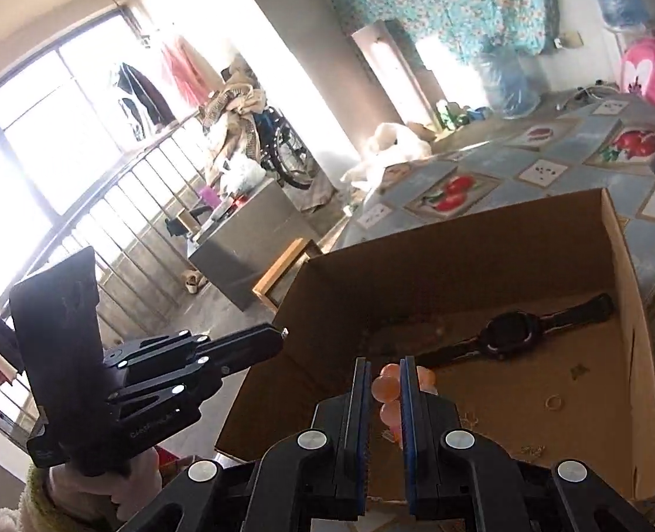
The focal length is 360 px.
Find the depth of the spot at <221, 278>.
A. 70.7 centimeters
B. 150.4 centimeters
B
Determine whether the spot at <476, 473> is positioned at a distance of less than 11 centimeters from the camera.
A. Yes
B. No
A
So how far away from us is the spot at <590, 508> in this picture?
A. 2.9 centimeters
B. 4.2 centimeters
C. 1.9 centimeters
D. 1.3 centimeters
B
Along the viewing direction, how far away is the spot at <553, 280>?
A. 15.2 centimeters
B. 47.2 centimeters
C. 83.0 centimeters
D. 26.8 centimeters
D
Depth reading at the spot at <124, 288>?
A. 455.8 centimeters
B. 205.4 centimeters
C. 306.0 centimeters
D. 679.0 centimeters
B
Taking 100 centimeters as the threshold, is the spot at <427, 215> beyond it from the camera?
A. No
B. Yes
A
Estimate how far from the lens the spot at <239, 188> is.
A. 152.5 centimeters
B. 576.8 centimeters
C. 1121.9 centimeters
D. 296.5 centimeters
A
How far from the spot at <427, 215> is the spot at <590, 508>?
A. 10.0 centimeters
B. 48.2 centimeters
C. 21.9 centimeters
B
